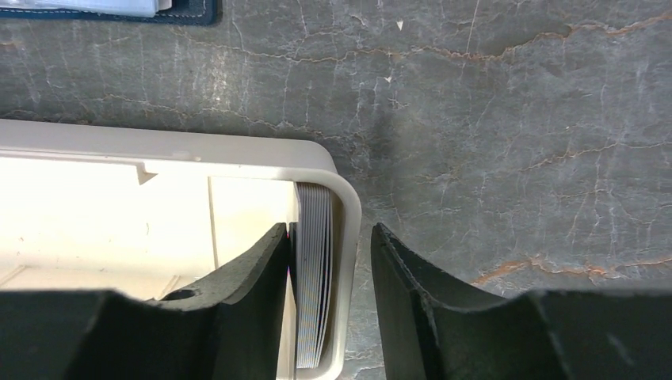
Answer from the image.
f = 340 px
> What lateral offset separates the wallet from the gripper's fingertips in cm? Reply in plain English.
Taken left-right from the claw, the wallet is located 5.7 cm left.
> Work out how far the gripper fingertips are from the white tray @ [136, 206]. Use cm. Reply in plain English.
Distance from the fingertips to the white tray: 10.6 cm.
> Looking at this photo, what's the depth of the wallet in cm? Reply in plain English.
The picture puts the wallet at a depth of 15.1 cm.
